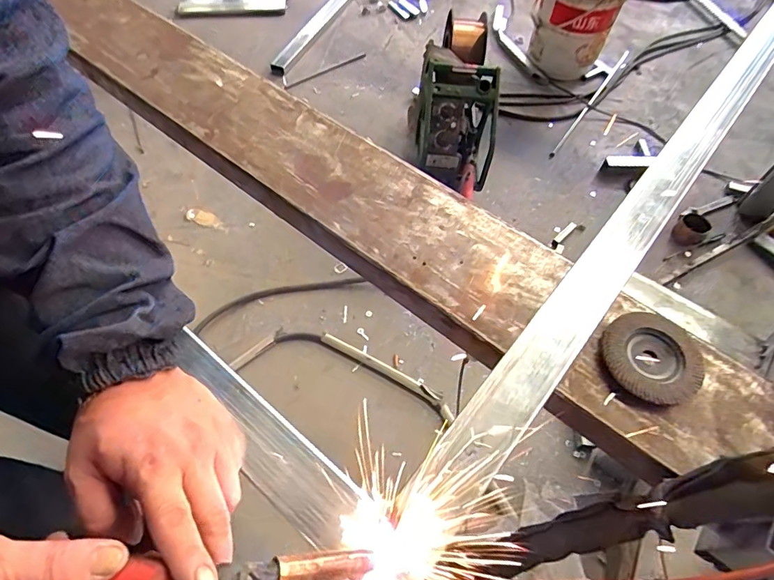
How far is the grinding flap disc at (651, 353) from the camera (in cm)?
45.5
